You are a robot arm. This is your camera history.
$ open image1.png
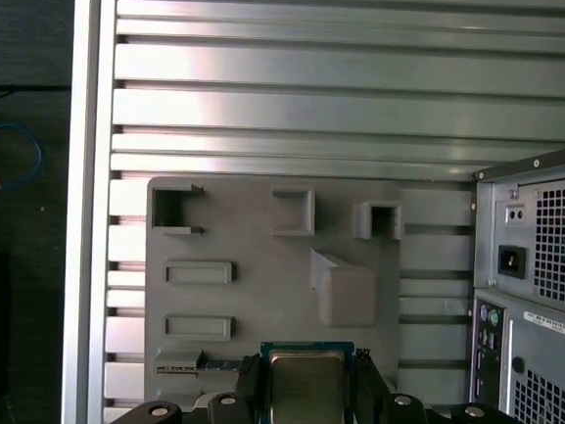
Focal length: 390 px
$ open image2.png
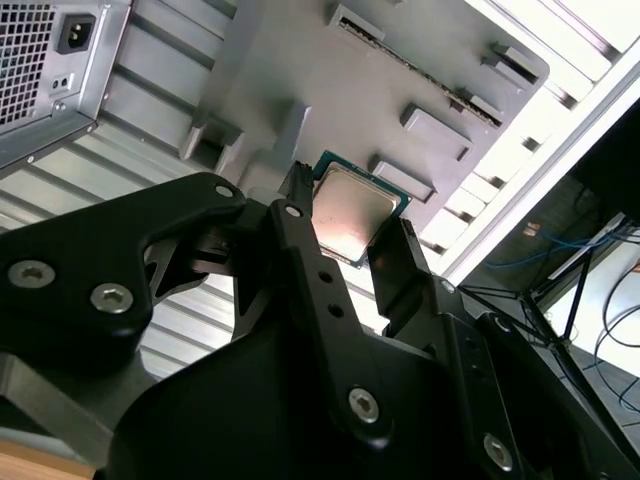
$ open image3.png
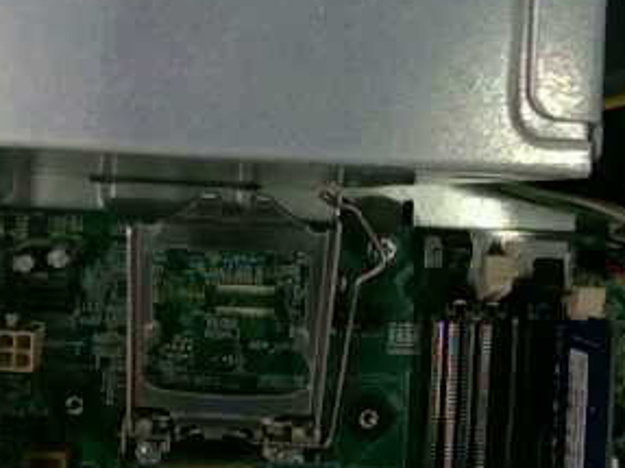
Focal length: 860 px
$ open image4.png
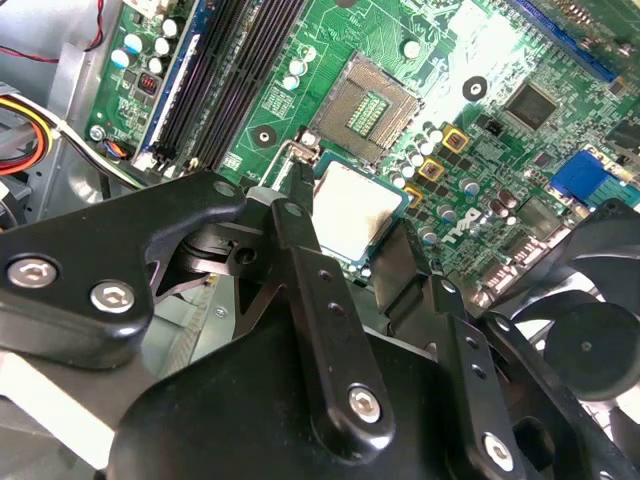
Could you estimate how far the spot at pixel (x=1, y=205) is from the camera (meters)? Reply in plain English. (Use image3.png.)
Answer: Maybe 0.214 metres.
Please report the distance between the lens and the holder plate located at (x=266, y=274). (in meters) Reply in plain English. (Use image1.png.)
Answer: Depth: 0.331 metres.
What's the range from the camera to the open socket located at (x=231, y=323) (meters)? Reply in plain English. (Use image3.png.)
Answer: That's 0.222 metres.
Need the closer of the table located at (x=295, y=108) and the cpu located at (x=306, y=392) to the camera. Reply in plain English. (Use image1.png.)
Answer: I'd say the cpu.
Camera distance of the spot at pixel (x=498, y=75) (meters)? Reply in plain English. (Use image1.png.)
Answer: 0.346 metres.
